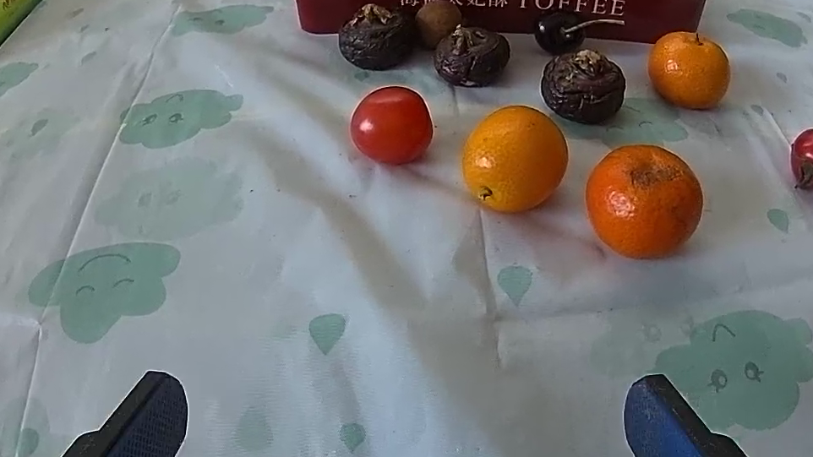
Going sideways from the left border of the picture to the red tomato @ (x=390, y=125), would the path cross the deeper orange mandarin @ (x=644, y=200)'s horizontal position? No
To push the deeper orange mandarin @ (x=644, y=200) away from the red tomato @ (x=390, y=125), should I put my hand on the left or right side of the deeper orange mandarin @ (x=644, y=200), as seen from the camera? Left
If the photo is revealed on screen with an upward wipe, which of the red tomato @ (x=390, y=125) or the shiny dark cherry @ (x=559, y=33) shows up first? The red tomato
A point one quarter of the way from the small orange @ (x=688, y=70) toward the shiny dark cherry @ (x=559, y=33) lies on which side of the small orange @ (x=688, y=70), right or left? Left
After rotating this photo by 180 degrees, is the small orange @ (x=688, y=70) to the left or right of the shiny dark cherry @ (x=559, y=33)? Left
